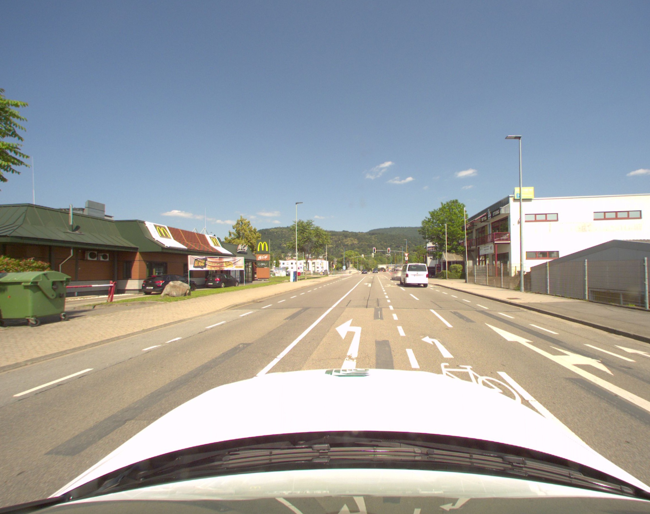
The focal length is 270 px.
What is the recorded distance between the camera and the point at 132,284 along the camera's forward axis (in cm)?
2057

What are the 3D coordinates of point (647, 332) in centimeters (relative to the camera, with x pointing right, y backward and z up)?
(726, -553, -168)

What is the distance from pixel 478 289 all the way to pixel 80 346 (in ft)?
62.5

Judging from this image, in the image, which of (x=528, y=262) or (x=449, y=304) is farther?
(x=528, y=262)

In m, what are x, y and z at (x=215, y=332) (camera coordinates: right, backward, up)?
(-2.75, -7.02, -1.90)

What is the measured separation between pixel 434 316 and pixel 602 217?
31.7m

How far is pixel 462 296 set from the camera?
14.5 m

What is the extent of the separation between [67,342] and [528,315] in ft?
41.5

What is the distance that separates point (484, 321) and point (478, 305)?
3.74 metres

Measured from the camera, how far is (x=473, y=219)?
38773 mm

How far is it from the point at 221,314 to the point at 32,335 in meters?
4.54

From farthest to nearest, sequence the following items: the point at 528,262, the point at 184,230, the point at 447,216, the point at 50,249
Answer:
1. the point at 447,216
2. the point at 528,262
3. the point at 184,230
4. the point at 50,249

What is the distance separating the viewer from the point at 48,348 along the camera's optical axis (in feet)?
19.4

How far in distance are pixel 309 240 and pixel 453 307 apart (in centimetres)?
2893

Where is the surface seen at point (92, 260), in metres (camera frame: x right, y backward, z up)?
(-15.25, -19.05, -0.24)

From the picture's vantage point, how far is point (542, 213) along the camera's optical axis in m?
27.2

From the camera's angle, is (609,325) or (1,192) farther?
(1,192)

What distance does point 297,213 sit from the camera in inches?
1270

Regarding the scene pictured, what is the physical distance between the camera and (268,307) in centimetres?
1155

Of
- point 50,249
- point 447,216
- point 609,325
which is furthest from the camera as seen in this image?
point 447,216

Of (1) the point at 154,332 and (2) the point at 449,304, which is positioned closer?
(1) the point at 154,332

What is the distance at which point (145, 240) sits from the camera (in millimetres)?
20569

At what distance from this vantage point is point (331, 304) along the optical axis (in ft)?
37.4
